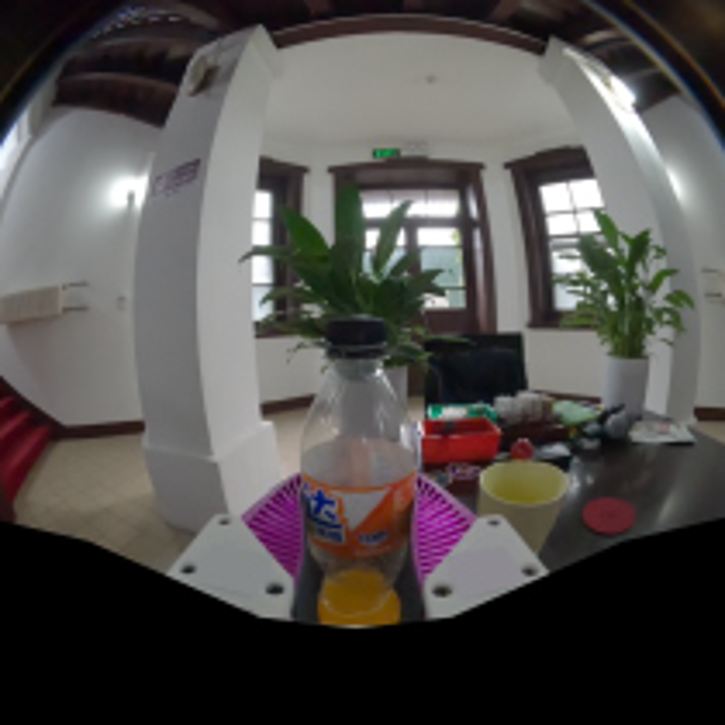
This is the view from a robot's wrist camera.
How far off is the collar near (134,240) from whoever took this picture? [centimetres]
I can't see the collar here.
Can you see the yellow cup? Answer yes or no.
yes
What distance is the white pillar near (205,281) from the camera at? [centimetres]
111 cm
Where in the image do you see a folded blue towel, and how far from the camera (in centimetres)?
I'd need a view that shows the folded blue towel, and this one doesn't.
